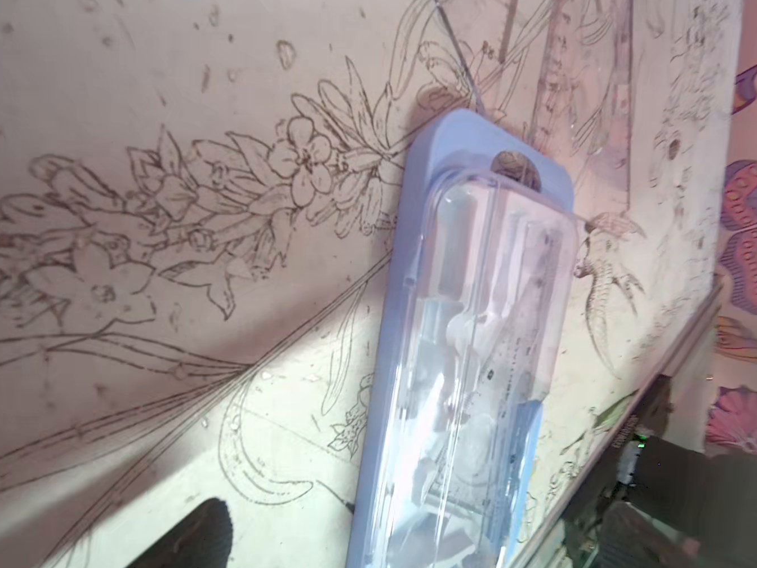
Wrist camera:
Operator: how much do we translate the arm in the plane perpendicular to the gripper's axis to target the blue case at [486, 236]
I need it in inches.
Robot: Right: 1.1in; up: 1.7in
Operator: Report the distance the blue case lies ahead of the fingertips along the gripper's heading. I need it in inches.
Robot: ~3.3in
